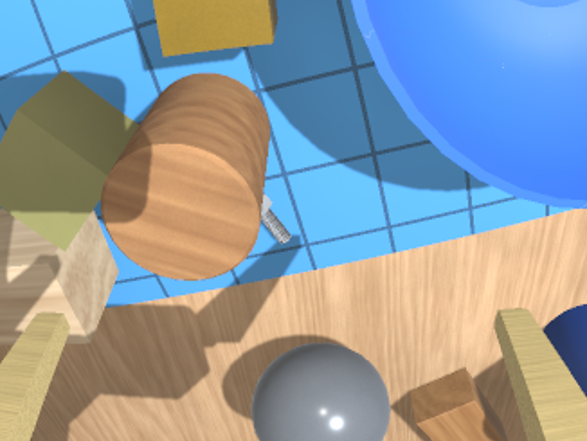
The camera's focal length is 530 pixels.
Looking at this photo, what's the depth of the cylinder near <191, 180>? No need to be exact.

0.14 m

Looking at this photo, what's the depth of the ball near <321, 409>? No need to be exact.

0.21 m

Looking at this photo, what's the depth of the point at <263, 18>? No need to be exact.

0.14 m

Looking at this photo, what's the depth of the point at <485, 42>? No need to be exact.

0.16 m

